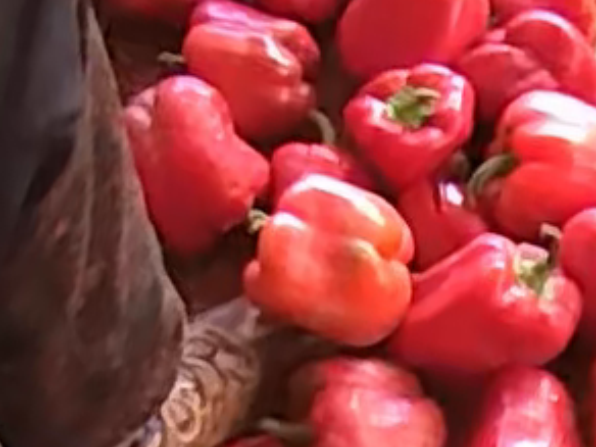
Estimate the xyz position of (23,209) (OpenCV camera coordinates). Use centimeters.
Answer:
(-11.3, -0.6, 54.2)

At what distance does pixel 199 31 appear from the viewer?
0.991 m

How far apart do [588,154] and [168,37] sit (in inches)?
13.52

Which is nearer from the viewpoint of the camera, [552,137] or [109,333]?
[109,333]

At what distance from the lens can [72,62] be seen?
1.705ft

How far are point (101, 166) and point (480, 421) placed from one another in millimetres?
310

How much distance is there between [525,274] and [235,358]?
195 mm

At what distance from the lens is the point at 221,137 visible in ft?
2.955

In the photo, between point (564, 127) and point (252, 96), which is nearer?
point (564, 127)

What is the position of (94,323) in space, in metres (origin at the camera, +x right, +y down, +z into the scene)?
(-0.105, 0.052, 0.672)

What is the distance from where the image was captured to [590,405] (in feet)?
2.723

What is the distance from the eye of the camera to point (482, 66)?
0.943 meters

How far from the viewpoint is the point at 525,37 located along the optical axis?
93.3cm

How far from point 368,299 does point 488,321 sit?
3.06 inches

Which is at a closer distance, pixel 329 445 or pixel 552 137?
pixel 329 445

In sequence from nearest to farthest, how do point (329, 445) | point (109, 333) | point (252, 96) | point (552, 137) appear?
point (109, 333) < point (329, 445) < point (552, 137) < point (252, 96)

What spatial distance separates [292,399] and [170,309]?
0.130 m

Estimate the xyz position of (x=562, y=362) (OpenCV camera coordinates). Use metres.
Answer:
(0.176, 0.092, 0.856)

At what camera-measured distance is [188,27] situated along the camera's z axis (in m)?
0.996

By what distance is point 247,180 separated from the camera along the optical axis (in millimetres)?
910

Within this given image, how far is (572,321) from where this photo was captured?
0.822 meters

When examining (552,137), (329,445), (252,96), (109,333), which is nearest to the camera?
(109,333)

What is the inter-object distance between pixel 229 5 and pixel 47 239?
0.451m
